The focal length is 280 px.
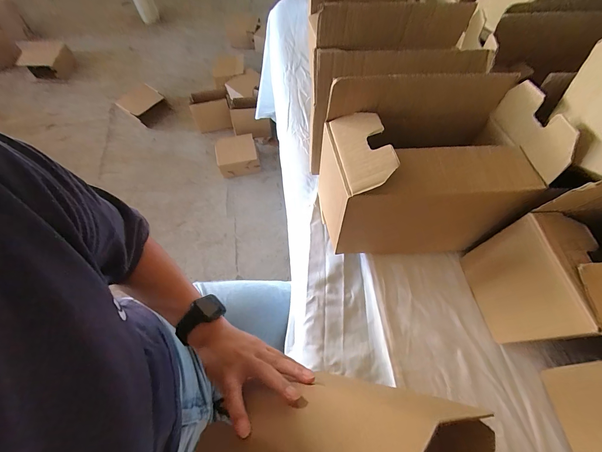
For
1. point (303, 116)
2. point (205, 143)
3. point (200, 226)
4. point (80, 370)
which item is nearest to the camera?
point (80, 370)

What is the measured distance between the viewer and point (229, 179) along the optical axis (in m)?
1.29

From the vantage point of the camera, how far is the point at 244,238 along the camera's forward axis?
121.1 centimetres

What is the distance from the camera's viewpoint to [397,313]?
0.43 m

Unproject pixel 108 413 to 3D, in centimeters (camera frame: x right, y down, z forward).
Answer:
(-15.5, 15.1, 22.7)

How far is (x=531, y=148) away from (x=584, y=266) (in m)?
0.14

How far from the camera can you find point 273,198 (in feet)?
4.26

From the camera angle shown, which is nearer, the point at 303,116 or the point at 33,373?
the point at 33,373

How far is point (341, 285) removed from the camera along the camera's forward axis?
451mm

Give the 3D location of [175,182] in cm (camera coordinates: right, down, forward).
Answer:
(-59.1, -20.4, 132.0)

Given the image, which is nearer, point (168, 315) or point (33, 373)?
point (33, 373)

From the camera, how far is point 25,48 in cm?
147.5

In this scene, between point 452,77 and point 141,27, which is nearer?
point 452,77

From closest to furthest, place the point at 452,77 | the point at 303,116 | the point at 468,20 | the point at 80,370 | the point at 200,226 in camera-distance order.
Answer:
the point at 80,370
the point at 452,77
the point at 468,20
the point at 303,116
the point at 200,226

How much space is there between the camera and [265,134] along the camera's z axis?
4.624 feet

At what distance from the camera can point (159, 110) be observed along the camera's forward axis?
4.681 feet

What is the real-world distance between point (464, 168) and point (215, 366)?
0.38 m

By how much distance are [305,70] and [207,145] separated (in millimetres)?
824

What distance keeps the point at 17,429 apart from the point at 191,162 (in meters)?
1.29

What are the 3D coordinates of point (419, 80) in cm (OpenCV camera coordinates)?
(14.5, -17.7, 34.3)

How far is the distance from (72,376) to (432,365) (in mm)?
401

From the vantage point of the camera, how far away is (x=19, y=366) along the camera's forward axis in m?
0.17

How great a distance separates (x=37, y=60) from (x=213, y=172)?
1.15 meters
